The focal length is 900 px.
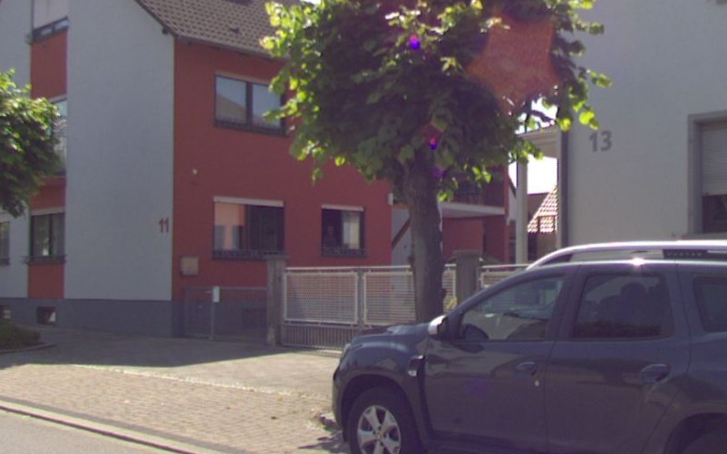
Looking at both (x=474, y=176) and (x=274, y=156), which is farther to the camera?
(x=274, y=156)

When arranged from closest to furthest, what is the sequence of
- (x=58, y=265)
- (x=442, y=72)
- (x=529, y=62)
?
(x=442, y=72) < (x=529, y=62) < (x=58, y=265)

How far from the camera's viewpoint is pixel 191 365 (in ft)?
46.6

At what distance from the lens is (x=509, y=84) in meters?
8.07

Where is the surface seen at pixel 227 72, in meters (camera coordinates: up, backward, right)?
(3.26, -20.10, -2.92)

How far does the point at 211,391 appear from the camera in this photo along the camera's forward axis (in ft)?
37.0

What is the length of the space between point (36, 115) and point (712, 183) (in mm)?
12711

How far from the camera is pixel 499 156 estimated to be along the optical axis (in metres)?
10.2

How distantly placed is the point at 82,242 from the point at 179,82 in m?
4.86

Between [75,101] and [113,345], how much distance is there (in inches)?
277

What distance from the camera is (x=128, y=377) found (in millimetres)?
12724

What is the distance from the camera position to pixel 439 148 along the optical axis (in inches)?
352

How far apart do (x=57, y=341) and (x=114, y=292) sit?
1.81 metres

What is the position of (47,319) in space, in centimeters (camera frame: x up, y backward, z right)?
(-224, -2328, -780)

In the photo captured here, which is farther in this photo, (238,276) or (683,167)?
(238,276)

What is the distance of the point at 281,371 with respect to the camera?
42.6ft

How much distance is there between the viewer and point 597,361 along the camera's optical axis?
5201 millimetres

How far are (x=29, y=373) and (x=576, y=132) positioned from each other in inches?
339

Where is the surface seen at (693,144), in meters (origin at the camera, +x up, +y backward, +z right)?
(0.98, -10.60, 3.98)

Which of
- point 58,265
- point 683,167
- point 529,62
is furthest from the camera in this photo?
point 58,265

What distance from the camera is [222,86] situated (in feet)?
67.0

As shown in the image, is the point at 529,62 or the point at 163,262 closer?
the point at 529,62

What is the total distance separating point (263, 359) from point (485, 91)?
7.68m
